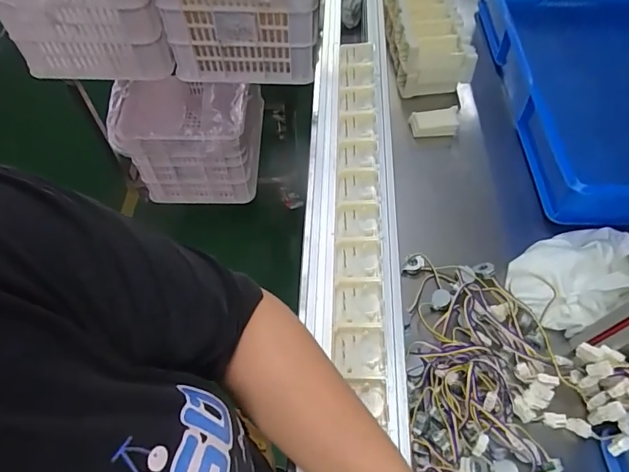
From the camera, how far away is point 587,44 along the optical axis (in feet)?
2.863

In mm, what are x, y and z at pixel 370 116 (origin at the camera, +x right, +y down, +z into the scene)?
(76, -162, 596)

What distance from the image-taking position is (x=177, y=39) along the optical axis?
103.5 cm

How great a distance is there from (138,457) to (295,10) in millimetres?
978

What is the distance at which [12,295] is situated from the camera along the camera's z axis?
181 millimetres

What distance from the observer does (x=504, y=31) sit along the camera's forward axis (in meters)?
0.841

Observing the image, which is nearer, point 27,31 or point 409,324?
point 409,324

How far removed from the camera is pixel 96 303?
21.8 centimetres

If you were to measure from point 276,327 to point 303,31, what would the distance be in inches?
34.03

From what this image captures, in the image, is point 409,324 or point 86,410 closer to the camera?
point 86,410

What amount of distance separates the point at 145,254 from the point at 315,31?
922 millimetres

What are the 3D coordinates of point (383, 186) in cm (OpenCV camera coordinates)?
(8.7, -6.2, 54.9)

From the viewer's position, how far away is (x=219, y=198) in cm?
152.3

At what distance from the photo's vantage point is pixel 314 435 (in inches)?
12.28

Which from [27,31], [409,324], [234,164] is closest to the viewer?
[409,324]

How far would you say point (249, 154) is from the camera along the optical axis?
1.422m

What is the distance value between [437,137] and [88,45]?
2.748ft

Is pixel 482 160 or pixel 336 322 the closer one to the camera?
pixel 336 322

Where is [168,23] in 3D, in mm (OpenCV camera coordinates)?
(-330, -483, 996)

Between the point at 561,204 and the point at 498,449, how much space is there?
35.5 centimetres

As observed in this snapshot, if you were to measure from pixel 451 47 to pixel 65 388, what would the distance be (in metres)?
0.789

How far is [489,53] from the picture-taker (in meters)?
0.898

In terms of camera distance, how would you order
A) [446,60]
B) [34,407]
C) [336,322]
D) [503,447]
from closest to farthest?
1. [34,407]
2. [336,322]
3. [503,447]
4. [446,60]
